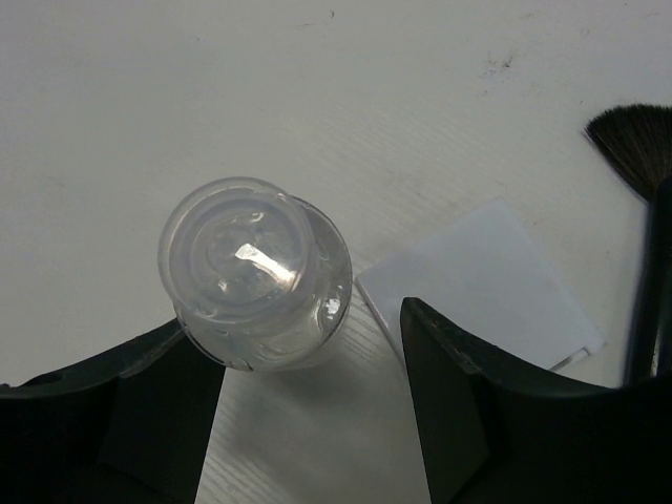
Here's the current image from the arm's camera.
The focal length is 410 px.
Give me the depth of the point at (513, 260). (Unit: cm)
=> around 17.3 cm
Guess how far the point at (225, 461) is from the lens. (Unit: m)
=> around 0.162 m
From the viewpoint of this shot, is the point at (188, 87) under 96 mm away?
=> no
